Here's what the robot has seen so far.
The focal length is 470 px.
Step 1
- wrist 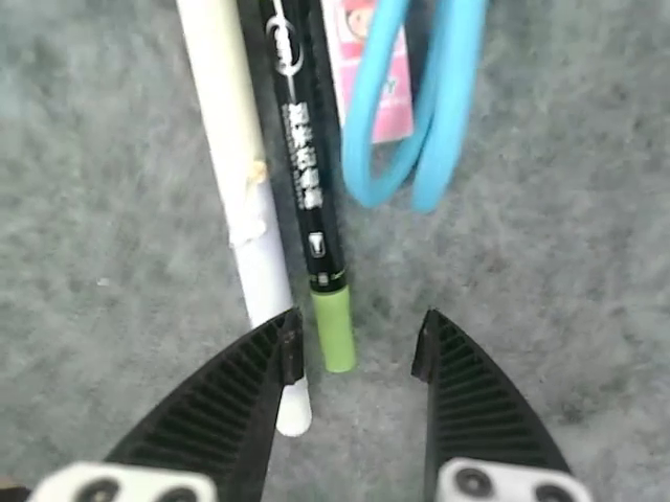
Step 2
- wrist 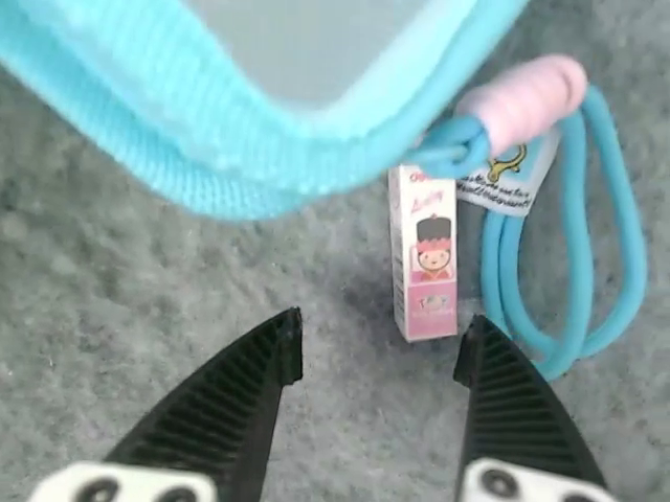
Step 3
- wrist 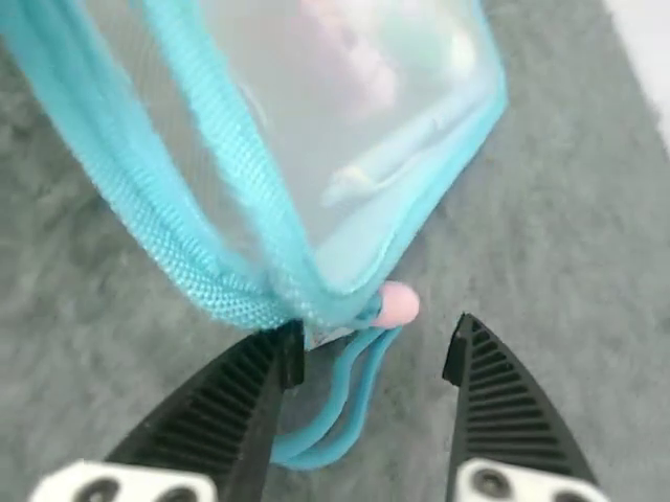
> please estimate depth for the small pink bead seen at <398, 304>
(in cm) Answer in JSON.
{"answer_cm": 18.7}
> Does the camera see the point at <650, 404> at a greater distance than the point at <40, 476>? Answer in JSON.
{"answer": true}
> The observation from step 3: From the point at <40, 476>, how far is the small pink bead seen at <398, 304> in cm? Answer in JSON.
{"answer_cm": 13.0}
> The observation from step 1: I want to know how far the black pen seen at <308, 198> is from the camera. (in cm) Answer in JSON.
{"answer_cm": 11.9}
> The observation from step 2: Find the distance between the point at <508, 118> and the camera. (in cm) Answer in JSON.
{"answer_cm": 10.2}
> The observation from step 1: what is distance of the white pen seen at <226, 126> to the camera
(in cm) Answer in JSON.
{"answer_cm": 11.2}
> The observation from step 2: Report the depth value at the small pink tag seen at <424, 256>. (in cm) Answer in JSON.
{"answer_cm": 13.9}
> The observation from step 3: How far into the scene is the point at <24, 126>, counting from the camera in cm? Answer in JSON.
{"answer_cm": 15.3}
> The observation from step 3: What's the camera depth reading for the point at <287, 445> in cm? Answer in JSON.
{"answer_cm": 17.5}
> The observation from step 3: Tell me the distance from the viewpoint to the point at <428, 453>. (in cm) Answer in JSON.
{"answer_cm": 20.5}
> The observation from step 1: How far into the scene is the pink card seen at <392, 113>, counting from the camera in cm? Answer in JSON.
{"answer_cm": 10.9}
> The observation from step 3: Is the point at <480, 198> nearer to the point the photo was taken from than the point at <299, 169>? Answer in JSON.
{"answer": false}
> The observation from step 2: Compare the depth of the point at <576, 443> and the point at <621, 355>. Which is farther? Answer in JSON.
{"answer": "point at <621, 355>"}
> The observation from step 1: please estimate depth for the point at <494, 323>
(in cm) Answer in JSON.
{"answer_cm": 14.5}
